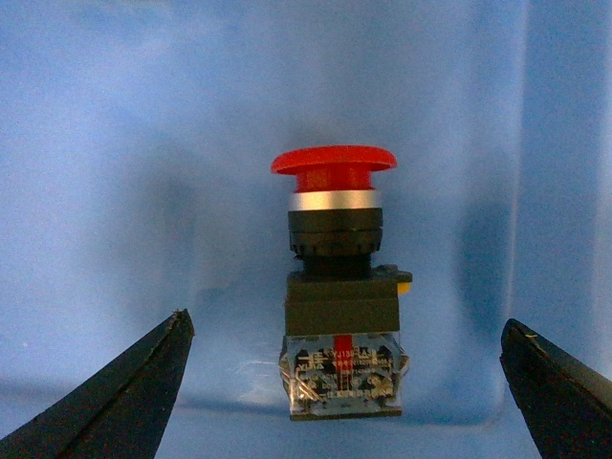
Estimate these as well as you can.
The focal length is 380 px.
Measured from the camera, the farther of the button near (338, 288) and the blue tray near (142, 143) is the blue tray.
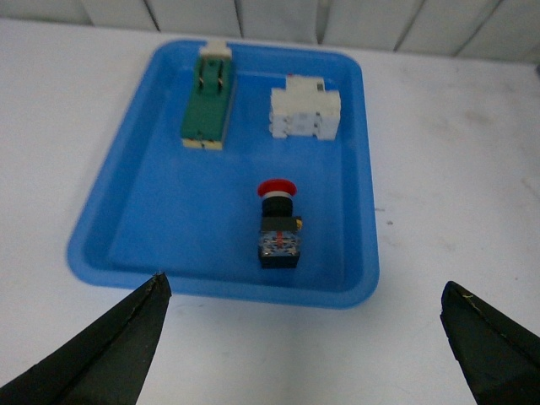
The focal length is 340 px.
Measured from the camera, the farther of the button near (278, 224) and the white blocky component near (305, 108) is the white blocky component.
